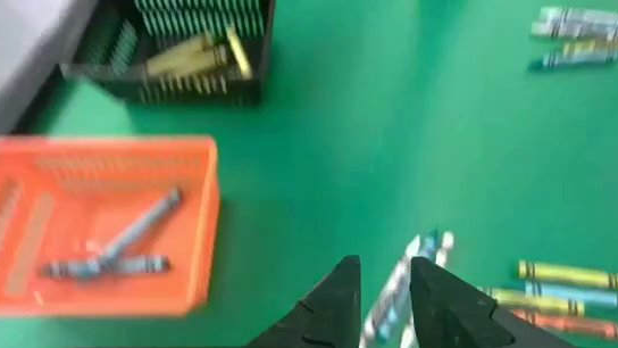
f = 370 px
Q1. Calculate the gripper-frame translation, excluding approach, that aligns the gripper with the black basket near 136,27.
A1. 21.8 cm left and 9.8 cm up

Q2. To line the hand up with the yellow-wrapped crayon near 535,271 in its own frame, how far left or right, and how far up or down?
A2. 12.3 cm right and 8.0 cm down

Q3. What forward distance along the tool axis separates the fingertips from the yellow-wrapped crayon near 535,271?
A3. 14.1 cm

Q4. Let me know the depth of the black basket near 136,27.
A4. 34.8 cm

